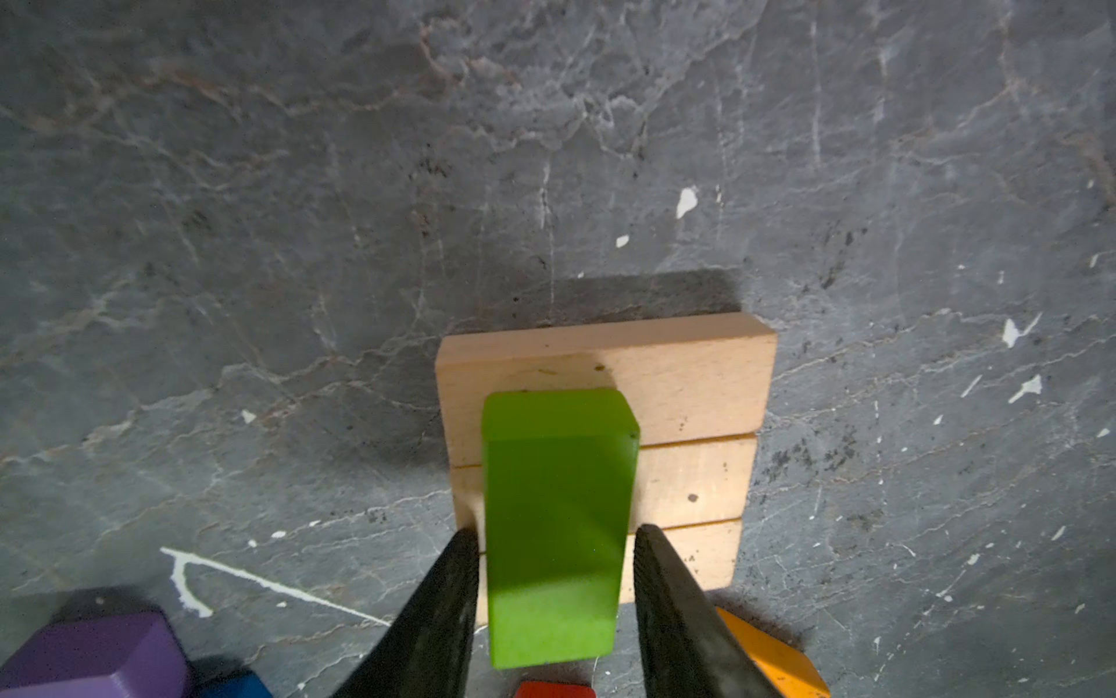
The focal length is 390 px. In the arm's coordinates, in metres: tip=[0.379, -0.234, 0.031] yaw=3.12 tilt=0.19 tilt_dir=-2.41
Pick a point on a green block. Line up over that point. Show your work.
Green block: at (555, 533)
Where the gripper would land: (553, 557)
Error right in the picture ≈ -0.001 m
Error up in the picture ≈ 0.018 m
Picture right, in the arm's axes = (cos(yaw), sin(yaw)) = (cos(3.12), sin(3.12)) = (-1.000, 0.022)
Picture up, in the arm's axes = (-sin(yaw), cos(yaw)) = (-0.022, -1.000)
Move = error right · picture right + error up · picture up = -0.001 · (-1.000, 0.022) + 0.018 · (-0.022, -1.000) = (0.001, -0.018) m
New position = tip + move = (0.379, -0.234) + (0.001, -0.018) = (0.380, -0.252) m
Distance to move = √(0.001² + (-0.018)²) = 0.018 m
Lined up before the move (within 0.02 m)? 0.018 < 0.02, so yes
